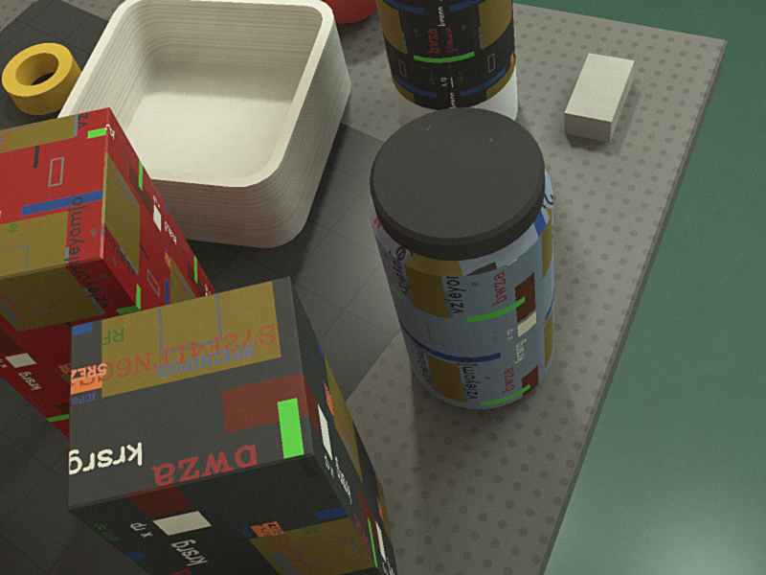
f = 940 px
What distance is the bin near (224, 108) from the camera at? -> 63.9 cm
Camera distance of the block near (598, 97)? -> 57.2 cm
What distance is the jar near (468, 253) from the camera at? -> 37.5 cm
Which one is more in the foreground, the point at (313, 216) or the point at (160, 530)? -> the point at (160, 530)
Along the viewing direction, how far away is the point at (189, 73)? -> 66.3 cm
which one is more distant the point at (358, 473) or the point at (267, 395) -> the point at (358, 473)
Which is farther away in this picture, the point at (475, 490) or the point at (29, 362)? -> the point at (475, 490)
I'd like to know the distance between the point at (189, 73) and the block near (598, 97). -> 28.4 cm
